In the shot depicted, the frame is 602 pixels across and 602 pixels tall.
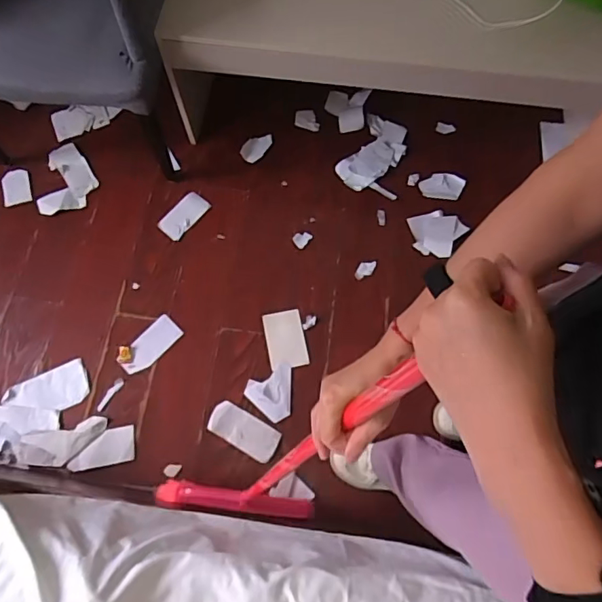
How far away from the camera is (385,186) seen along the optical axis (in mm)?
1483

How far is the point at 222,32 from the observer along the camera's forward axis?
3.459 ft

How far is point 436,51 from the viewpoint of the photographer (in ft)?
3.358

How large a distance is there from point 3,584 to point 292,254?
932 mm

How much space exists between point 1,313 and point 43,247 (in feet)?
0.684

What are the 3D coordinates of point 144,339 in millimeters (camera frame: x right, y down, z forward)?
(-422, 86, 1371)

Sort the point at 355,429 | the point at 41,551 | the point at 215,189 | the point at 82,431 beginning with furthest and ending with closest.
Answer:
the point at 215,189 → the point at 82,431 → the point at 41,551 → the point at 355,429

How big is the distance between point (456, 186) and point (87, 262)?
3.657ft

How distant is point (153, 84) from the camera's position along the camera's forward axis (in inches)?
48.54

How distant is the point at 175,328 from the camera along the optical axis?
4.527 ft

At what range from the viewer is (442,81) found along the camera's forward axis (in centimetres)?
111.1

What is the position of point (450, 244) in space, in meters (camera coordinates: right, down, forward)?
(0.430, -0.176, 1.441)

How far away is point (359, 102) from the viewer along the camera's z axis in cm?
156.7

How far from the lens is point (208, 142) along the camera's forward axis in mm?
1497

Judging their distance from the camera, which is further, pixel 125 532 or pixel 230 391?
pixel 230 391

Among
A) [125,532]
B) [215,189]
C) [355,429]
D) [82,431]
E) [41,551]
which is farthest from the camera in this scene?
[215,189]

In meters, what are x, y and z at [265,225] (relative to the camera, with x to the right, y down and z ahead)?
(-0.108, -0.236, 1.464)

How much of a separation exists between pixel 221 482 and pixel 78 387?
435 mm

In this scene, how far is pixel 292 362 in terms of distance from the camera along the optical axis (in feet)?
4.473

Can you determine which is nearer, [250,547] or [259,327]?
[250,547]

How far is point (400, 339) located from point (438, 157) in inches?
47.44

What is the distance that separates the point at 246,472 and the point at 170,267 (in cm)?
57.8

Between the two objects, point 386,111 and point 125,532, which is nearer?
point 125,532
